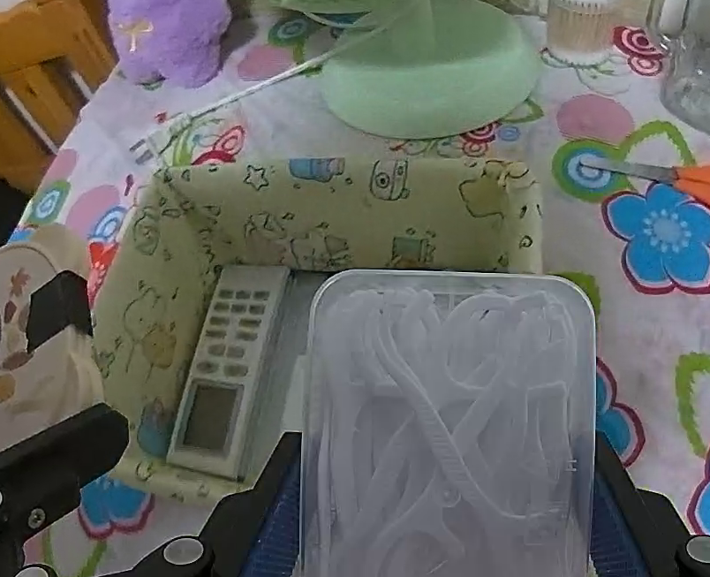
In this photo, of the fabric box at pixel <163, 248> and the swab tub at pixel <585, 11>, the more distant one is the swab tub.
Subtracting the depth of point <434, 569> from that of the remote control at pixel <229, 371> gives 190 millimetres.
Measured from the camera, point <480, 131> is 368 millimetres away.
Out of point <662, 379> and point <517, 397>, closest to the camera is point <517, 397>.
distance from the fabric box at pixel <163, 248> to point <543, 365> is roughly 227 millimetres
Point <543, 365> lies at roughly 102 millimetres from the camera.
